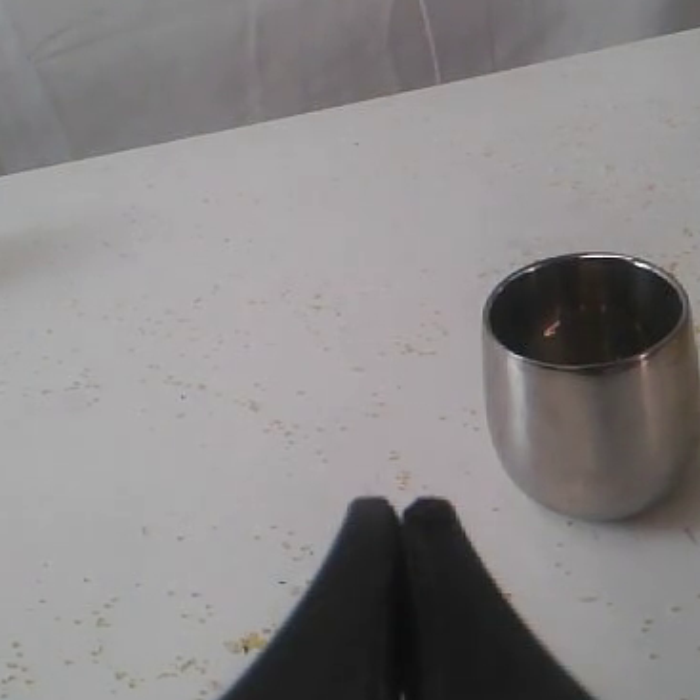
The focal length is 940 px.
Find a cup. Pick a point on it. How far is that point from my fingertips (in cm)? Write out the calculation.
Where the fingertips would meet: pixel (399, 567), depth ≈ 12.0 cm
Cup: pixel (592, 378), depth ≈ 28.1 cm
Forward = object depth − fingertip depth = 28.1 − 12.0 = 16.1 cm
Right of the fingertips ≈ 6.0 cm
Down from the fingertips ≈ -1.3 cm
Total distance = √(forward² + right² + down²) = √(16.1² + 6.0² + (-1.3)²) = 17.2 cm
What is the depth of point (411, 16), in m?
0.755
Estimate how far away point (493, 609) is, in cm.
8.9
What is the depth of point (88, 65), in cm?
74.9
